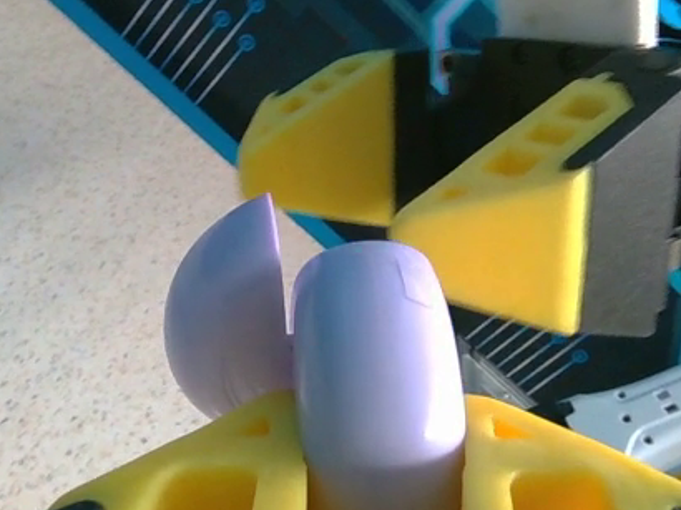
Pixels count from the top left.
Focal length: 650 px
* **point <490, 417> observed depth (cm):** 8.2
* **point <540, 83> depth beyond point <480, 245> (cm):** 5.4
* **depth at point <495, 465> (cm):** 7.1
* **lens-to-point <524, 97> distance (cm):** 18.3
